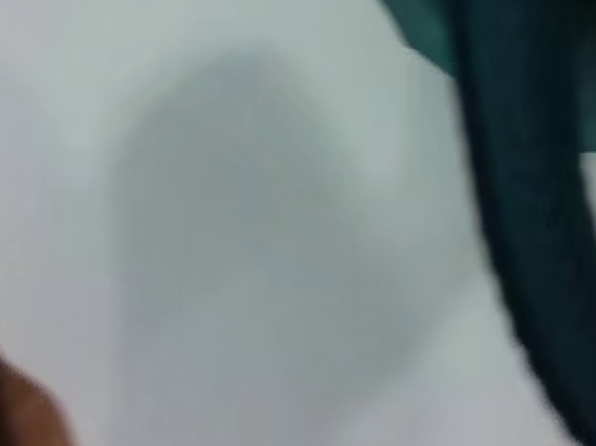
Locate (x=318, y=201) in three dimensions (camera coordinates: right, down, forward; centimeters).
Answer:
(0.6, -0.6, 33.0)

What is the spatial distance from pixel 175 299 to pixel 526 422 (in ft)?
0.400

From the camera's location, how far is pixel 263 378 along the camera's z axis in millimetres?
319

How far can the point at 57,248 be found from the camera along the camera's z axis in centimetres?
38.7

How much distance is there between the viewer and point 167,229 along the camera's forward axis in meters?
0.360

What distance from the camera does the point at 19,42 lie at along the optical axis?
0.443 metres

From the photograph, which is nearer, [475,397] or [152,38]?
[475,397]

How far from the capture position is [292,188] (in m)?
0.337

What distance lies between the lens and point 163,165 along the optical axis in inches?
14.67

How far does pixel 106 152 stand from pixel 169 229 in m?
0.047

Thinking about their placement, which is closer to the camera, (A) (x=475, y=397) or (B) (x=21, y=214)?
(A) (x=475, y=397)

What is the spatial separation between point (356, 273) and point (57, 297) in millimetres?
113

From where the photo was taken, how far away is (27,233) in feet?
1.305

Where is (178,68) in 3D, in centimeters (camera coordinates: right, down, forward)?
(-4.0, -5.2, 38.7)

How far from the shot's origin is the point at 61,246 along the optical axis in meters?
0.386

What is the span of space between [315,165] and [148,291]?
0.216 ft

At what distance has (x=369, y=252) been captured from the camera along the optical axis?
1.027 feet

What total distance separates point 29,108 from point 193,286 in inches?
4.70

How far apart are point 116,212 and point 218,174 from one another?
0.041 meters

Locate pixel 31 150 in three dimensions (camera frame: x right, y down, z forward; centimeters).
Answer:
(-9.4, -2.6, 41.3)

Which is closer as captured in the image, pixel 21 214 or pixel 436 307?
pixel 436 307
